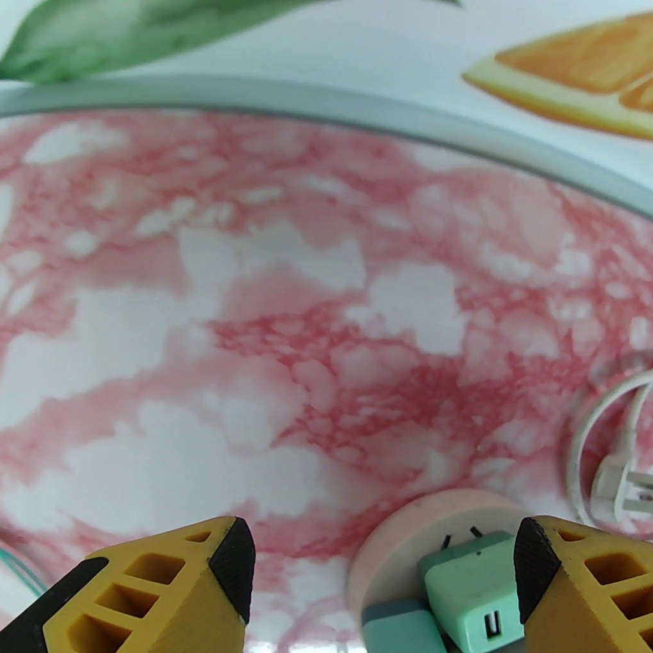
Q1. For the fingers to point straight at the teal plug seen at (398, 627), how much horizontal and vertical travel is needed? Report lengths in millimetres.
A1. right 11 mm, down 64 mm

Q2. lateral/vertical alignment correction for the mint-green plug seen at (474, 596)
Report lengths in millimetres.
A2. right 34 mm, down 41 mm

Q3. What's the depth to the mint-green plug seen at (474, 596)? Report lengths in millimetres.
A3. approx. 111 mm

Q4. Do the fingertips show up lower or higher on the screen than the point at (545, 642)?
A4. higher

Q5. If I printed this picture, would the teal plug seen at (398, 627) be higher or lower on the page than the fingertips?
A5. lower

